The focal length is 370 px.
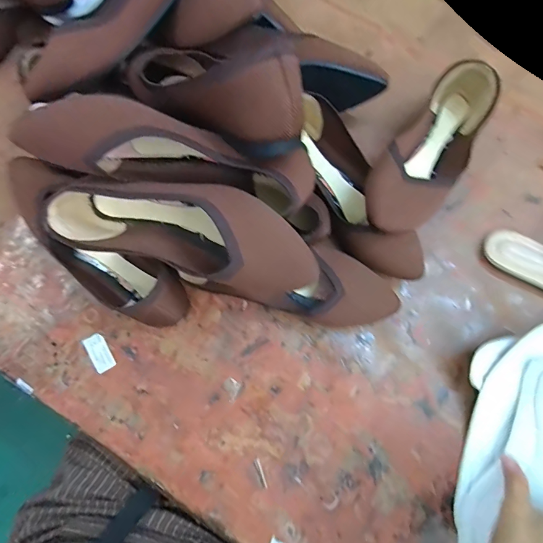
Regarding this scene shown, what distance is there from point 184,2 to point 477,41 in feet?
1.30

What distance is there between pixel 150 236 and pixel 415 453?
34.6cm

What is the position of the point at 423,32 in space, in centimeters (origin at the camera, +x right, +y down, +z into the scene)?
(21.1, -33.1, 51.6)

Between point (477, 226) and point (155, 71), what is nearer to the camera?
point (155, 71)

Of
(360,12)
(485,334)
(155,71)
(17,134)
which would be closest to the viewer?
(17,134)

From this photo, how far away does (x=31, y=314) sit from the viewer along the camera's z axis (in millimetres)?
407

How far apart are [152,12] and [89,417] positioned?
1.345 ft

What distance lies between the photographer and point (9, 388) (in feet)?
3.54

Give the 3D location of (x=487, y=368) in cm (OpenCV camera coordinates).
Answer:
(21.9, 9.8, 37.8)

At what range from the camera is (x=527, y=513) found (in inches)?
11.85

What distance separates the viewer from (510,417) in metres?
0.38

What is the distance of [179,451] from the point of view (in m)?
0.38

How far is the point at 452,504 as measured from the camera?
372 mm

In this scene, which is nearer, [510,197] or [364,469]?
[364,469]

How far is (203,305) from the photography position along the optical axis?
40.9 centimetres

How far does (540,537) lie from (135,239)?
0.41 m

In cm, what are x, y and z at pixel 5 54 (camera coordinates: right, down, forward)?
(-33.4, -27.3, 46.8)

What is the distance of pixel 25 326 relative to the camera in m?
0.40

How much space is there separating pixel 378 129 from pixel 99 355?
421 mm

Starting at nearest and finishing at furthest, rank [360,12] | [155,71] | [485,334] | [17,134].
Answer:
[17,134] → [155,71] → [485,334] → [360,12]

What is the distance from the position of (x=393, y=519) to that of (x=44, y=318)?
16.48 inches

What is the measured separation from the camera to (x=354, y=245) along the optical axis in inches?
15.55

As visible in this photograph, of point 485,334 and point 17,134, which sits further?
point 485,334
